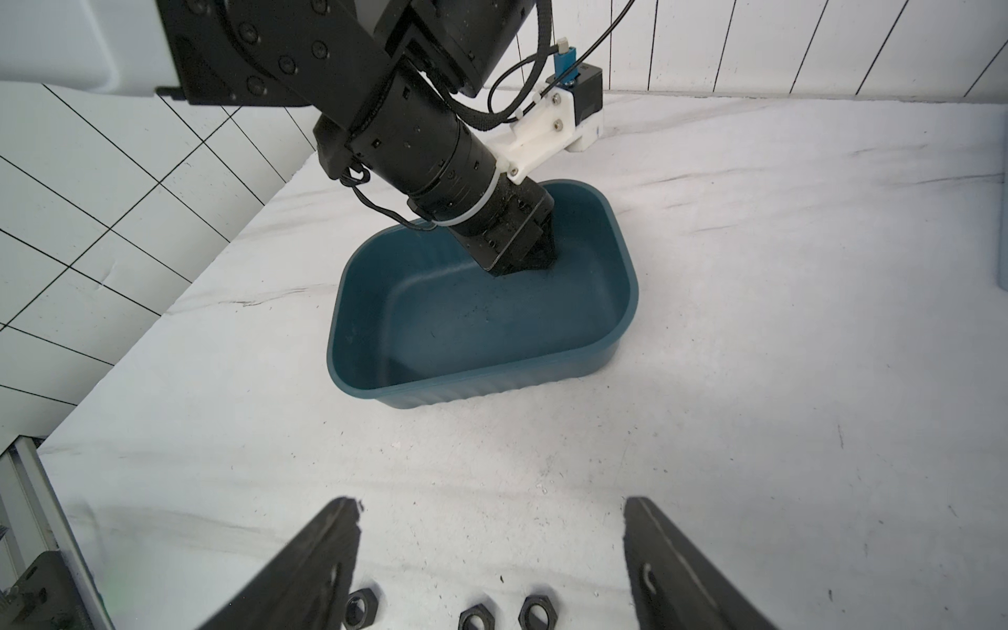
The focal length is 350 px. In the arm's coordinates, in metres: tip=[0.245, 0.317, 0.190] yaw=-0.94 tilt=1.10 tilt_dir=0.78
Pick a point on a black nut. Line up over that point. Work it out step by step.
Black nut: at (362, 602)
Spot straight below the gripper: (561, 555)
Error right in the picture ≈ -0.140 m
Error up in the picture ≈ -0.026 m
Picture right, in the arm's axes = (cos(yaw), sin(yaw)) = (cos(-0.94), sin(-0.94)) = (0.590, -0.808)
Picture up, in the arm's axes = (-sin(yaw), cos(yaw)) = (0.808, 0.590)
Move = error right × picture right + error up × picture up = -0.140 × (0.590, -0.808) + (-0.026) × (0.808, 0.590) = (-0.104, 0.098) m
New position = tip + move = (0.245, 0.317) + (-0.104, 0.098) = (0.141, 0.415) m
Length of the move = √((-0.104)² + 0.098²) = 0.143 m
Lined up already (within 0.02 m)? 0.143 ≥ 0.02, so no
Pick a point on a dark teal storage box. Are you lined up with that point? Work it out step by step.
Dark teal storage box: at (439, 331)
Spot straight below the gripper: (561, 555)
Error right in the picture ≈ -0.101 m
Error up in the picture ≈ 0.173 m
Picture right, in the arm's axes = (cos(yaw), sin(yaw)) = (cos(-0.94), sin(-0.94)) = (0.590, -0.808)
Picture up, in the arm's axes = (-sin(yaw), cos(yaw)) = (0.808, 0.590)
Move = error right × picture right + error up × picture up = -0.101 × (0.590, -0.808) + 0.173 × (0.808, 0.590) = (0.080, 0.184) m
New position = tip + move = (0.245, 0.317) + (0.080, 0.184) = (0.325, 0.501) m
Length of the move = √(0.080² + 0.184²) = 0.201 m
Lined up (within 0.02 m)? 0.201 ≥ 0.02, so no
